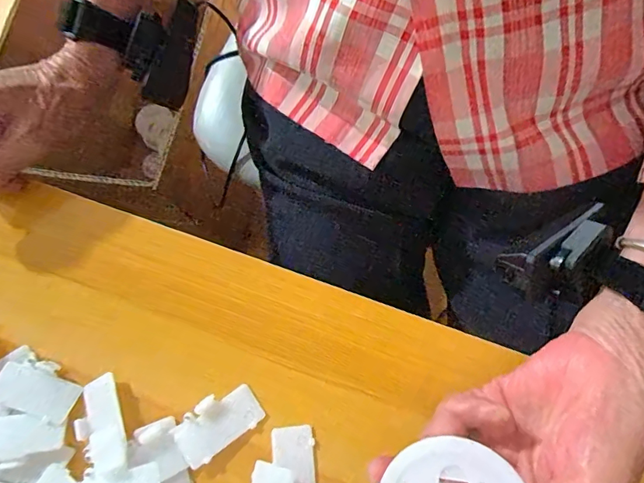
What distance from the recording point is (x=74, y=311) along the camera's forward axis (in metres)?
0.309

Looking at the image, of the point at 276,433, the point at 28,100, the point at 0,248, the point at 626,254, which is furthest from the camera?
the point at 0,248

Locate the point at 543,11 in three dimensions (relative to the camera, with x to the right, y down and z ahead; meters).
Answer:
(0.116, -0.120, 0.232)

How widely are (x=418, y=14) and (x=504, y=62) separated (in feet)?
0.187

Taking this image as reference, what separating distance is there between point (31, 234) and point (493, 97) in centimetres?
30.5

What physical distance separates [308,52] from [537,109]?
145mm

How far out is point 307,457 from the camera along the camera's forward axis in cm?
26.0

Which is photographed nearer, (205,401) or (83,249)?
(205,401)

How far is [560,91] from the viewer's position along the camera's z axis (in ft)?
0.859

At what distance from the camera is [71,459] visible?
27.2 centimetres

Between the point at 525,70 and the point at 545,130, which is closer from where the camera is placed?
the point at 525,70

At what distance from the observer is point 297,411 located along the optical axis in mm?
268

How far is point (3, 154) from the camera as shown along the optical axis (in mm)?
300

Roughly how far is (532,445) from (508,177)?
0.164m

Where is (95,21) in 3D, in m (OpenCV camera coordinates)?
(-0.144, -0.141, 0.310)

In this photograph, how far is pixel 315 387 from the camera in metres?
0.272

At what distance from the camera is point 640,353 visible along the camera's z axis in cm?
20.5

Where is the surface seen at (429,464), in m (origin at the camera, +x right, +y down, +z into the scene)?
(0.047, 0.098, 0.199)

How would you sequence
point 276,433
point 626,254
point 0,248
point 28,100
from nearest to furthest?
1. point 626,254
2. point 276,433
3. point 28,100
4. point 0,248

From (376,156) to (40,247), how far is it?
0.751 ft

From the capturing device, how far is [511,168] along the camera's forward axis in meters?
0.288

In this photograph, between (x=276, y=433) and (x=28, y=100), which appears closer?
(x=276, y=433)

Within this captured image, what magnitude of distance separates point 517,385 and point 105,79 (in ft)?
1.037
